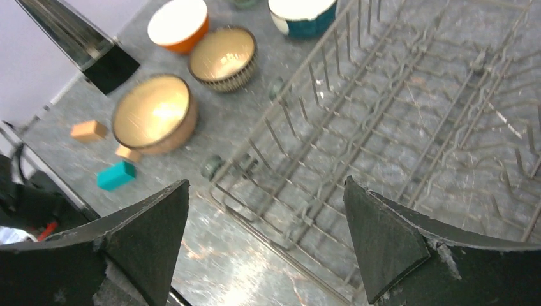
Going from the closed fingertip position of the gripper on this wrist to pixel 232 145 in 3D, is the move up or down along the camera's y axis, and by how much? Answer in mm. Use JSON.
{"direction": "up", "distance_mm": 30}

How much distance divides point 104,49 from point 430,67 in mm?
540

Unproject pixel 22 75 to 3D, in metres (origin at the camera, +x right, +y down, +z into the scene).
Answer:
(-0.526, -0.167, 0.584)

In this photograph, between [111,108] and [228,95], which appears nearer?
[228,95]

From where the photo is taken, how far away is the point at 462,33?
0.390 metres

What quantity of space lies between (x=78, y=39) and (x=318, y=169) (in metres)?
0.461

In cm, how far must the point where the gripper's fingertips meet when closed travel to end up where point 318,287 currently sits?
20.9

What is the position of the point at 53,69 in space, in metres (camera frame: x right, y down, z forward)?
(-0.490, -0.193, 0.622)

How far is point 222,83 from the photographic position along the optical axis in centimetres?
40.2

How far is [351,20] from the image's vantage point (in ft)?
1.493

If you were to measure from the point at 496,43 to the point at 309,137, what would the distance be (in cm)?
28.1

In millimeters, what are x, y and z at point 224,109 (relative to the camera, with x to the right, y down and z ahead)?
(-73, -71, 447)

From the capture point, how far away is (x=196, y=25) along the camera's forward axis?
0.473 metres

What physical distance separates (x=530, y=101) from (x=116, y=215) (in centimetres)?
43.3

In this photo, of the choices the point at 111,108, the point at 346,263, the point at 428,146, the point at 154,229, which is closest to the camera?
the point at 154,229

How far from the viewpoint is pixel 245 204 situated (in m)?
0.367

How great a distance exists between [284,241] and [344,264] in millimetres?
73

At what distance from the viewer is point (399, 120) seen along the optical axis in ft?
1.171

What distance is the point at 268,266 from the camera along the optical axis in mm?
326

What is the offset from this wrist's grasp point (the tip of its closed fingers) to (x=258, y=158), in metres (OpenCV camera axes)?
(-0.013, -0.010, 0.242)

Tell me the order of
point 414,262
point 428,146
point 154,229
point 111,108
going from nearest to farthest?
1. point 414,262
2. point 154,229
3. point 428,146
4. point 111,108

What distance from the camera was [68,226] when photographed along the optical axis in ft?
1.369

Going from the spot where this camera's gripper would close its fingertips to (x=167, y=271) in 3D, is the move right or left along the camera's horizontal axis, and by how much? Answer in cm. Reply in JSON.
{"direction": "left", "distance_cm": 4.2}

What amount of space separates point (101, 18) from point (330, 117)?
2.022 ft

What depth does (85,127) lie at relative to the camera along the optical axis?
48.3cm

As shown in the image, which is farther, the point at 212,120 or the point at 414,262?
the point at 212,120

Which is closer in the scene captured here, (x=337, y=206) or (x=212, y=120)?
(x=337, y=206)
